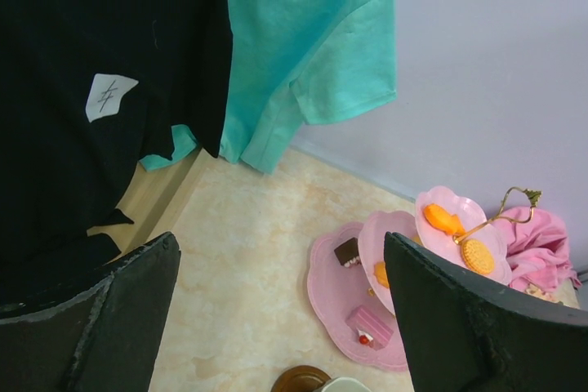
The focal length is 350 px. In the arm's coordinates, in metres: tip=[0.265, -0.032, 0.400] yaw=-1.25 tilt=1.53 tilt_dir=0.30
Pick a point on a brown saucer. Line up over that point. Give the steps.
Brown saucer: pixel (300, 375)
Where the gripper would land: (174, 389)
Offset right in the picture ≈ 0.168 m
Offset up in the picture ≈ 0.025 m
Picture right, in the arm's axes = (cos(yaw), sin(yaw)) = (cos(-1.25), sin(-1.25)) = (0.315, -0.949)
Picture up, in the arm's axes = (-sin(yaw), cos(yaw)) = (0.949, 0.315)
Move = offset right × picture right + offset up × picture up = 0.168 × (0.315, -0.949) + 0.025 × (0.949, 0.315) = (0.077, -0.152) m
Goal = tip + move = (0.265, -0.032) + (0.077, -0.152) = (0.342, -0.184) m
Length of the move = √(0.077² + (-0.152)²) = 0.170 m
Lined up to begin with (within 0.02 m)? 0.170 ≥ 0.02, so no
